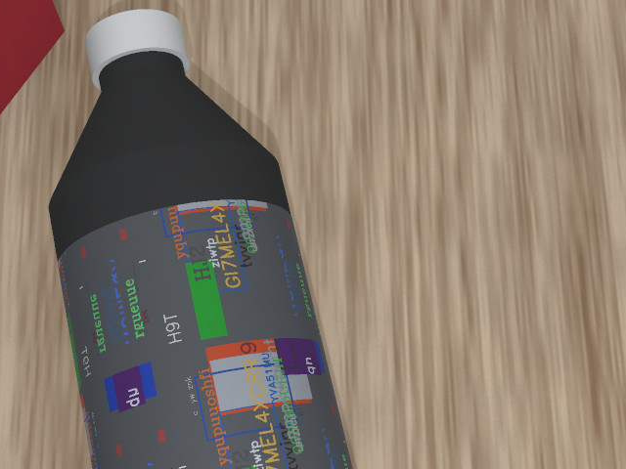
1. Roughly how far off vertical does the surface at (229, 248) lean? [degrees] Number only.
64
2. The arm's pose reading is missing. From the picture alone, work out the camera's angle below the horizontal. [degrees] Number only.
72
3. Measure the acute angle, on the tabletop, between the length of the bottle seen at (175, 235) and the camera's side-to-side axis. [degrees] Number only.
77
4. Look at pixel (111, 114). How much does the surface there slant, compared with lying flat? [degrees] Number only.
39
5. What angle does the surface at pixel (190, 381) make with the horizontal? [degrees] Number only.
2
